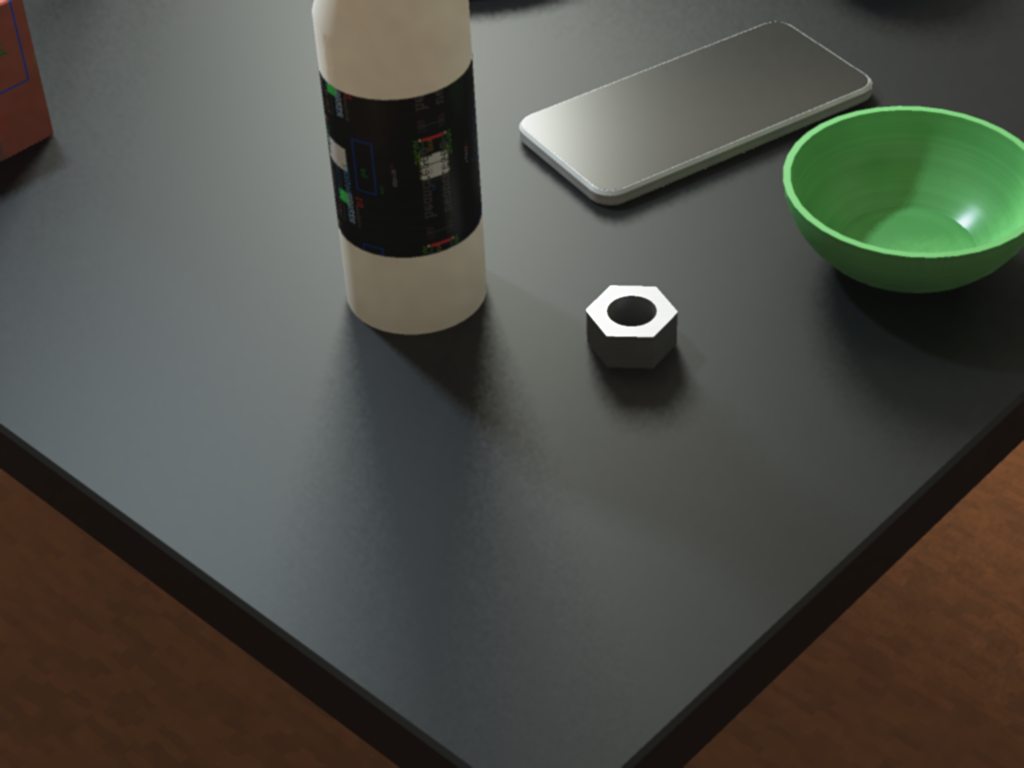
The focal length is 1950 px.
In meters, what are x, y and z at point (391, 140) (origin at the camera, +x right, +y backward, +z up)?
(-0.046, -0.751, 0.094)

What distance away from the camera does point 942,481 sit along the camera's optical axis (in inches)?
29.25

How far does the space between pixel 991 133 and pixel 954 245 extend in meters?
0.051

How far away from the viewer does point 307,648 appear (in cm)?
68.6

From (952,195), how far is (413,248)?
0.802ft

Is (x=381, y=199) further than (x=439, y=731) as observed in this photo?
Yes

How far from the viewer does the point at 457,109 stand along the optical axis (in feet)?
2.481

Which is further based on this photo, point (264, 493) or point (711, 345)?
point (711, 345)

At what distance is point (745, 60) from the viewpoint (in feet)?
3.116

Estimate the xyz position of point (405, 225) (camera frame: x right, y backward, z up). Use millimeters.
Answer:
(-42, -778, 63)

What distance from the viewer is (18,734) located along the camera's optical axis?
1698mm

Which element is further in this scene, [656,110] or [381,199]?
[656,110]

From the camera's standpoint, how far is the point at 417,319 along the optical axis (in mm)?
809

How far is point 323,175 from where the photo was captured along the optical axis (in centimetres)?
90.5

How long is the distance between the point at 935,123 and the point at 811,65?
4.16 inches

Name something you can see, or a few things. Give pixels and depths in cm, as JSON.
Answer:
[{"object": "bowl", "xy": [909, 196], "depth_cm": 86.2}, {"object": "nut", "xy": [631, 327], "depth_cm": 78.5}]

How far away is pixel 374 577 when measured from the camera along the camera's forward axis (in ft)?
2.330

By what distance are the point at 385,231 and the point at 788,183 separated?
0.562 ft
